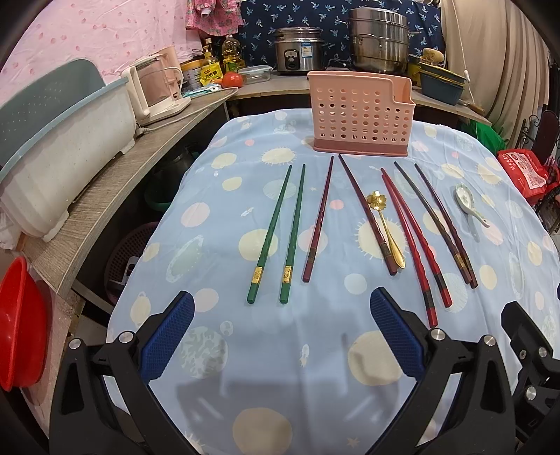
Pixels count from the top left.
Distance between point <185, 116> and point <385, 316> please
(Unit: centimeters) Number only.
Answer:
60.0
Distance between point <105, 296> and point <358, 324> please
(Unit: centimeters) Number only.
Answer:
64.0
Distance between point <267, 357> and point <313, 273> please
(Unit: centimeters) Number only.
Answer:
9.7
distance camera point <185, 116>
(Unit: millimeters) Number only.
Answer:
480
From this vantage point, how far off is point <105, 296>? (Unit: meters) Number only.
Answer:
0.439
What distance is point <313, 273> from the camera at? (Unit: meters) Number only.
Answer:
0.218
